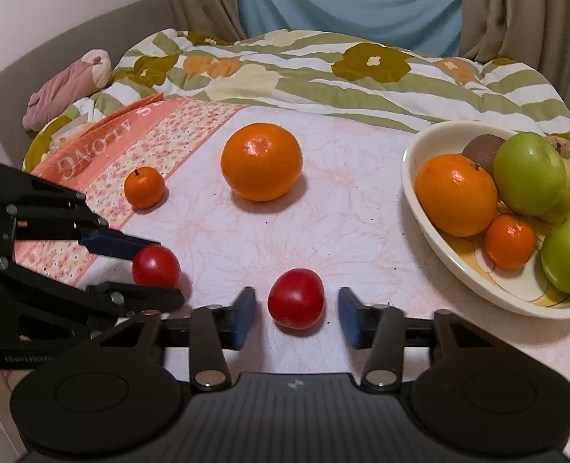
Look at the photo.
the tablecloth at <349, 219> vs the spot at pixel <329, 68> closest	tablecloth at <349, 219>
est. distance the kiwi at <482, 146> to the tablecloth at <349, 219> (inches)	5.1
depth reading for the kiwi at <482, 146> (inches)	7.5
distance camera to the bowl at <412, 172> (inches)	7.6
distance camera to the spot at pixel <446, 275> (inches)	6.6
